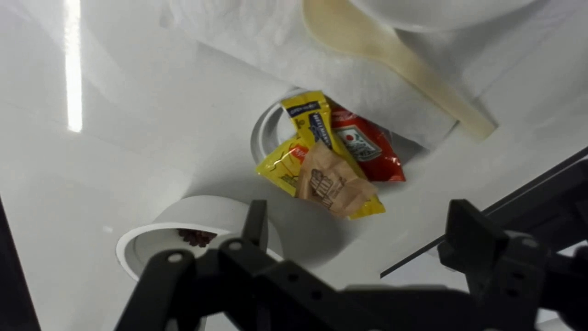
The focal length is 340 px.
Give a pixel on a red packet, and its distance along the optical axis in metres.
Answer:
(367, 149), 0.215 metres

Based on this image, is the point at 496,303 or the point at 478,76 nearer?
the point at 496,303

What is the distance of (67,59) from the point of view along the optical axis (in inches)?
8.43

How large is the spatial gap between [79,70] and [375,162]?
202 mm

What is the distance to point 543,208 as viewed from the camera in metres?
0.23

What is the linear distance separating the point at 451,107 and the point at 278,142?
0.377ft

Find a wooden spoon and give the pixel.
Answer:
(409, 69)

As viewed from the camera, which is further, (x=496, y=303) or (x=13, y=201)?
(x=13, y=201)

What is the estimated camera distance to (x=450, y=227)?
0.16 metres

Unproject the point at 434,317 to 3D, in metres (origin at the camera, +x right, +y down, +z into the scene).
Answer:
(0.035, 0.038, 0.085)

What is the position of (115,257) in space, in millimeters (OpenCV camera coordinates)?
(-216, 106, 401)

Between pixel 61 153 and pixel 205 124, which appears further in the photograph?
pixel 61 153

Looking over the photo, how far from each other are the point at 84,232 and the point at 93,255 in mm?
53

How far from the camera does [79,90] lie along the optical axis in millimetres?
230

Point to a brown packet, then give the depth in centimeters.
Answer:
(333, 181), 21.8 centimeters

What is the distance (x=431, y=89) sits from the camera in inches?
7.58

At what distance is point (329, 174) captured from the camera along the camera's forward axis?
217 millimetres

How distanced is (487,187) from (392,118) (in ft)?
0.35

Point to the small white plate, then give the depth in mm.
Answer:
[262,136], 239 mm

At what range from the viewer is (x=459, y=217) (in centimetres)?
14.9

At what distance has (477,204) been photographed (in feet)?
0.86
